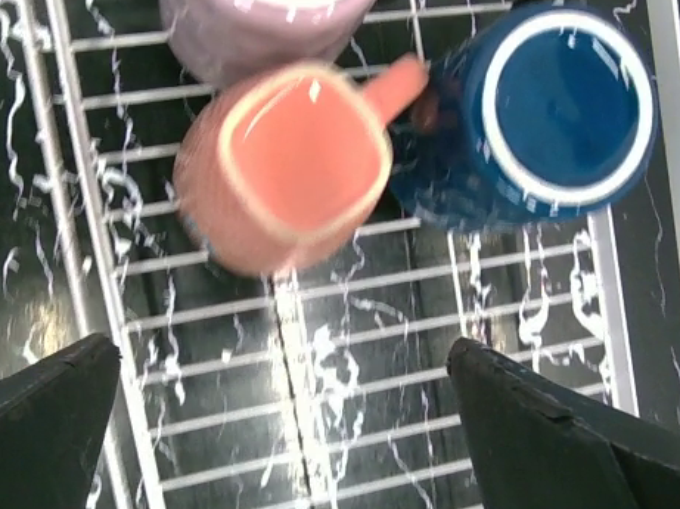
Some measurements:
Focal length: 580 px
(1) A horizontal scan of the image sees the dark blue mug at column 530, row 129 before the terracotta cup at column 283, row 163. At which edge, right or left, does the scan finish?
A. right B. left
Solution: B
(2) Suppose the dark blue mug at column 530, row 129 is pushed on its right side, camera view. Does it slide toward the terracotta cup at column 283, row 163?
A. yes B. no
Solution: A
